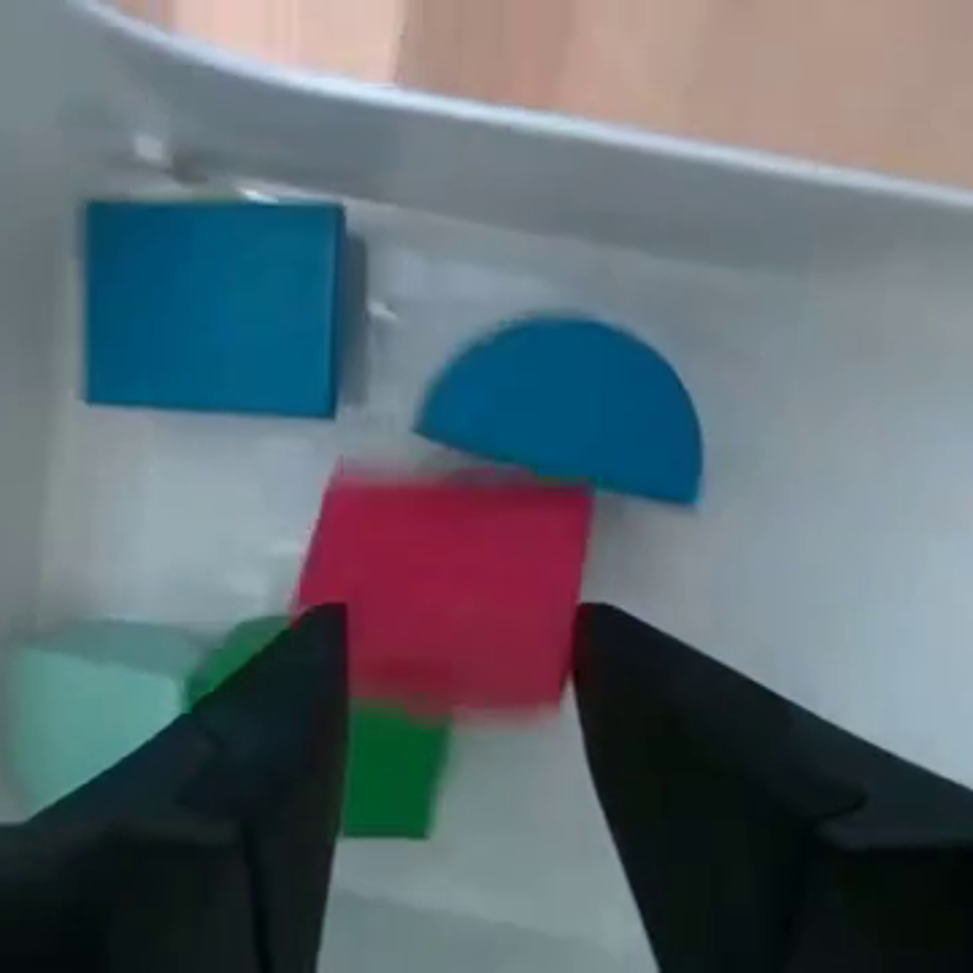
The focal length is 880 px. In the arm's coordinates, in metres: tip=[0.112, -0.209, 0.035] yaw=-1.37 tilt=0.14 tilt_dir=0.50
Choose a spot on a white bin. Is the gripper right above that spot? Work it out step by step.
White bin: at (944, 558)
Where the gripper would land: (440, 548)
Offset right in the picture: about 0.084 m
Offset up in the picture: about 0.000 m
Picture right, in the arm's axes = (cos(yaw), sin(yaw)) = (cos(-1.37), sin(-1.37)) = (0.199, -0.980)
Picture up, in the arm's axes = (-sin(yaw), cos(yaw)) = (0.980, 0.199)
Move = offset right * picture right + offset up * picture up = 0.084 * (0.199, -0.980) + 0.000 * (0.980, 0.199) = (0.017, -0.082) m
Target = tip + move = (0.112, -0.209) + (0.017, -0.082) = (0.129, -0.291) m
Distance to move = sqrt(0.017^2 + (-0.082)^2) = 0.084 m
Lined up (within 0.02 m)? 0.084 >= 0.02, so no
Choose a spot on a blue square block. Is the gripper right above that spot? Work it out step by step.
Blue square block: at (212, 274)
Where the gripper would land: (440, 548)
Offset right in the picture: about -0.034 m
Offset up in the picture: about 0.047 m
Picture right, in the arm's axes = (cos(yaw), sin(yaw)) = (cos(-1.37), sin(-1.37)) = (0.199, -0.980)
Picture up, in the arm's axes = (-sin(yaw), cos(yaw)) = (0.980, 0.199)
Move = offset right * picture right + offset up * picture up = -0.034 * (0.199, -0.980) + 0.047 * (0.980, 0.199) = (0.039, 0.043) m
Target = tip + move = (0.112, -0.209) + (0.039, 0.043) = (0.151, -0.166) m
Distance to move = sqrt(0.039^2 + 0.043^2) = 0.058 m
Lined up (within 0.02 m)? 0.058 >= 0.02, so no
